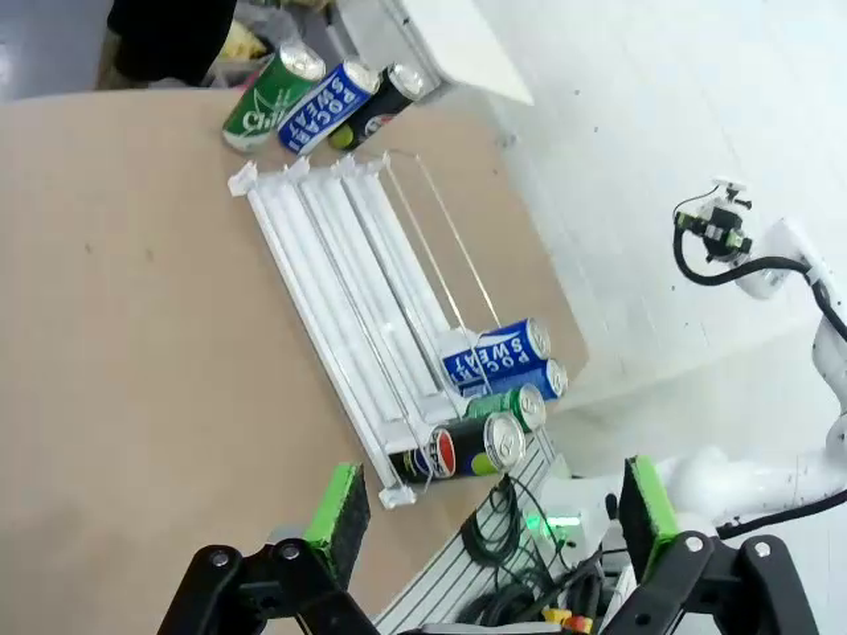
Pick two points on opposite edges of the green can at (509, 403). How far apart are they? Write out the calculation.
True span ≈ 7.1 cm
Opposite edges: (482, 396), (546, 413)
Span in the image = √((546 - 482)² + (413 - 396)²) = 66 px
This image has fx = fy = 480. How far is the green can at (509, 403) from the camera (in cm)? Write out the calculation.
Depth = focal length · true span / span in the image = 480 · 7.1 / 66 = 51.6 cm
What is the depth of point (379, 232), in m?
0.60
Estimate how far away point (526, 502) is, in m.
0.90
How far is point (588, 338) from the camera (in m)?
1.91
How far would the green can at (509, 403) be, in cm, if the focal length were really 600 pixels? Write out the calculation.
Depth = focal length · true span / span in the image = 600 · 7.1 / 66 = 64.5 cm
